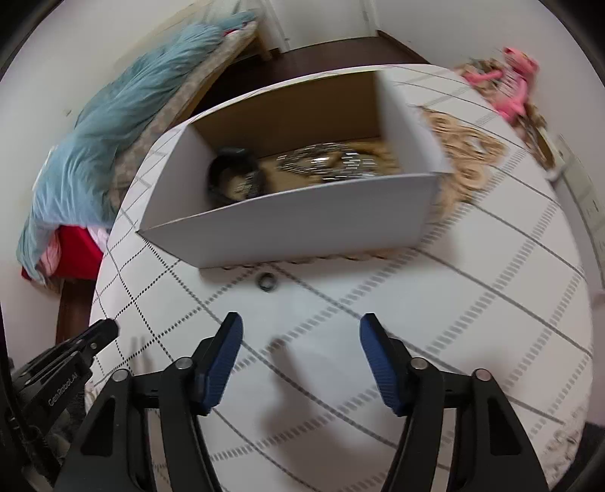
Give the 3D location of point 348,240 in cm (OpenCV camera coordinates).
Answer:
(2.7, -1.0, 13.3)

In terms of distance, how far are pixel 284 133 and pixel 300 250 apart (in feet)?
0.370

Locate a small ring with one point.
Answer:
(268, 282)

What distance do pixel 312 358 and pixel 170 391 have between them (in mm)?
90

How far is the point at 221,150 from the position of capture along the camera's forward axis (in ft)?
0.620

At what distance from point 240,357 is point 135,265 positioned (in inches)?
6.87

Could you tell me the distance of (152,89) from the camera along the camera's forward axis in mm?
426

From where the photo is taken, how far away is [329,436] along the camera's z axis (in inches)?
4.25

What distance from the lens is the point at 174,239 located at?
0.432ft

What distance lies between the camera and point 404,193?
9.1cm

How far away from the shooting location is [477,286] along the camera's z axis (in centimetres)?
11.7

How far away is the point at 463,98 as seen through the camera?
0.182m

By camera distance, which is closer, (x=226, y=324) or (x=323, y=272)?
(x=226, y=324)

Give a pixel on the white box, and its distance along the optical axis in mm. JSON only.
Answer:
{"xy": [295, 223], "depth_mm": 118}

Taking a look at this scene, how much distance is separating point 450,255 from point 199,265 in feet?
0.603

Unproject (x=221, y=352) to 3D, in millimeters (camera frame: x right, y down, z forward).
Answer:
(-32, 39, 85)

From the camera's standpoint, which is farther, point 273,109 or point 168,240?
point 273,109

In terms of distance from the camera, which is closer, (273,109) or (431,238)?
(431,238)

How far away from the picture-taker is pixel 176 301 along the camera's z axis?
0.179 meters
